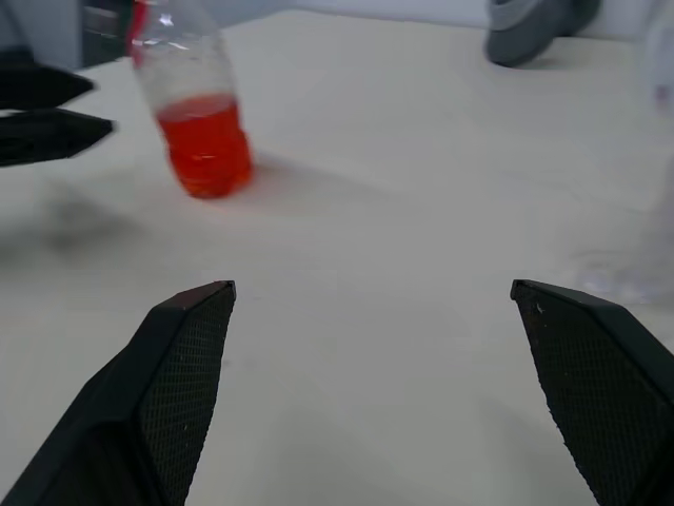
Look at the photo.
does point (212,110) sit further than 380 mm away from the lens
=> No.
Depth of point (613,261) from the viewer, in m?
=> Estimated at 0.225 m.
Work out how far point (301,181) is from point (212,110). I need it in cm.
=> About 8.4 cm, straight-line.
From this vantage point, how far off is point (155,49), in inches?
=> About 10.1 in from the camera.
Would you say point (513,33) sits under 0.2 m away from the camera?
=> No.
